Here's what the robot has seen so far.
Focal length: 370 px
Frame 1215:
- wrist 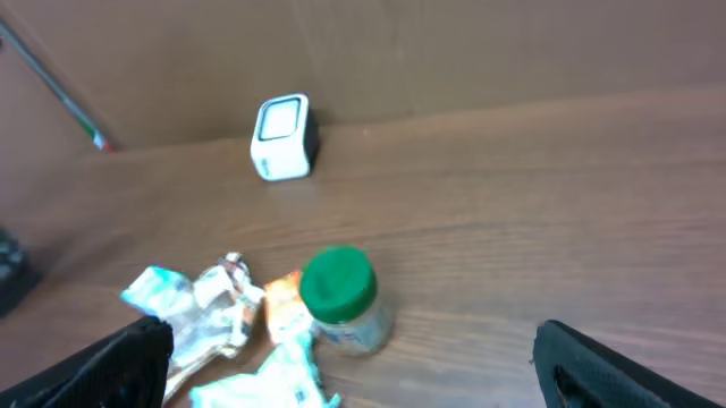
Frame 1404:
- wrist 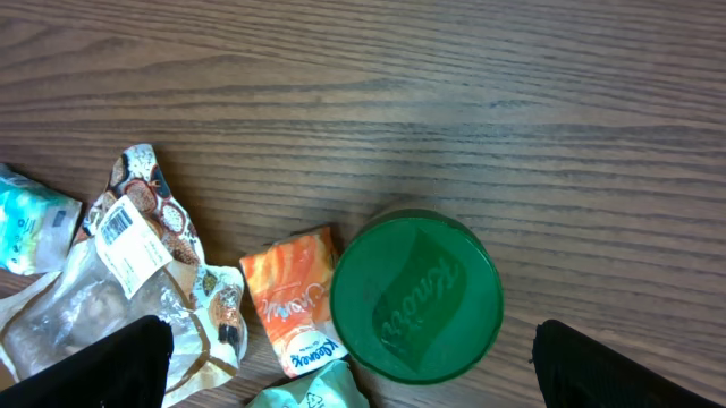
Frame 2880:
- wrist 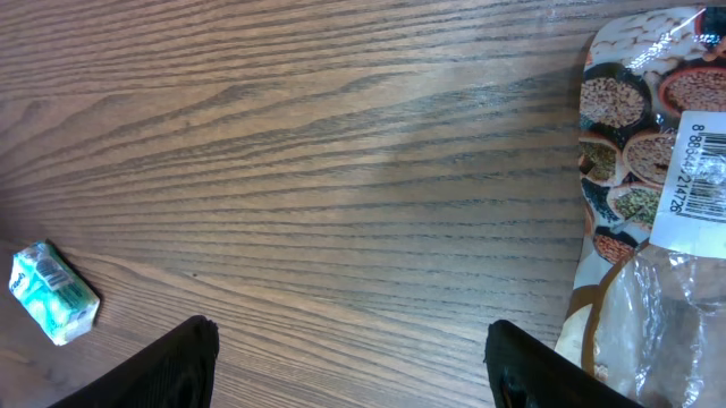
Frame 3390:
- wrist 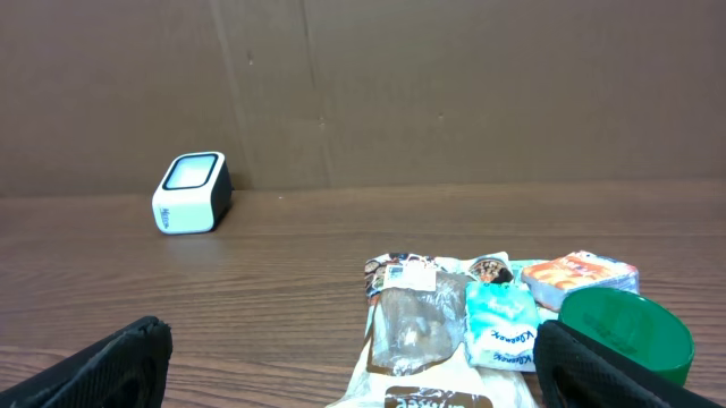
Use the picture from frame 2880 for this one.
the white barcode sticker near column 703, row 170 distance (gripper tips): 4.0 inches.
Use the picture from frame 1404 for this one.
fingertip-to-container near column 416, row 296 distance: 1.9 inches.
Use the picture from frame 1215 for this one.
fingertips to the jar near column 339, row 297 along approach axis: 6.4 inches.
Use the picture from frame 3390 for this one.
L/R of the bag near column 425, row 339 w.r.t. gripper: Right.
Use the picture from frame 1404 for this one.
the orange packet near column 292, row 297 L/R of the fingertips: Left.
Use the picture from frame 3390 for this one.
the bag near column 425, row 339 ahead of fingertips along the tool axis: 5.7 inches.
